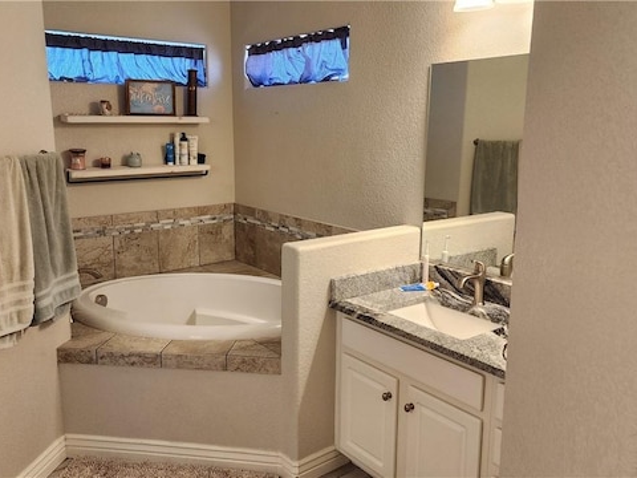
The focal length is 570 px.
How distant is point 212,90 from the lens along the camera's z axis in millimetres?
3745

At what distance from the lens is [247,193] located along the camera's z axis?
3844 millimetres

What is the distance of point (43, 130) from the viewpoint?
93.3 inches

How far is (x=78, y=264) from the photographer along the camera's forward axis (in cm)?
336

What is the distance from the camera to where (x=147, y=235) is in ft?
11.9

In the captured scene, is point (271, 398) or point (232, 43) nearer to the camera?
point (271, 398)

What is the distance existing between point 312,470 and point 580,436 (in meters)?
2.06

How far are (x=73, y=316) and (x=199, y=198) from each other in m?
1.26

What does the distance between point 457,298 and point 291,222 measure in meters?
1.33

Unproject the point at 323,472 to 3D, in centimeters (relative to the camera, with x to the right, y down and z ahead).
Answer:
(2, 104, 255)

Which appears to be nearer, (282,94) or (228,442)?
(228,442)

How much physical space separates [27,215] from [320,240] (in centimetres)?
114

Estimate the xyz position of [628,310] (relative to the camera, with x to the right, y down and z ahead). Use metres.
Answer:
(0.31, 0.07, 0.58)

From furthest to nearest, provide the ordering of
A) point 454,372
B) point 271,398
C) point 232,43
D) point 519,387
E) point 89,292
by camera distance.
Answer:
point 232,43 → point 89,292 → point 271,398 → point 454,372 → point 519,387

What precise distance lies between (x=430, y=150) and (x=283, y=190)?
1.18 m

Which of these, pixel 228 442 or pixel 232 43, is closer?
pixel 228 442

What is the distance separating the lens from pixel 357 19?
2812mm

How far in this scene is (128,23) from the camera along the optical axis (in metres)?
3.35

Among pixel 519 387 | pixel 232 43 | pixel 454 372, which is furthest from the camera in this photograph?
pixel 232 43

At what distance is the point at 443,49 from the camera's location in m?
2.44

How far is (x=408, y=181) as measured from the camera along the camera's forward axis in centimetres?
268

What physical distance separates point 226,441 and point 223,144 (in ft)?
6.68

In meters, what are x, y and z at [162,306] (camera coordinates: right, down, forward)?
(-0.97, 0.42, 3.52)
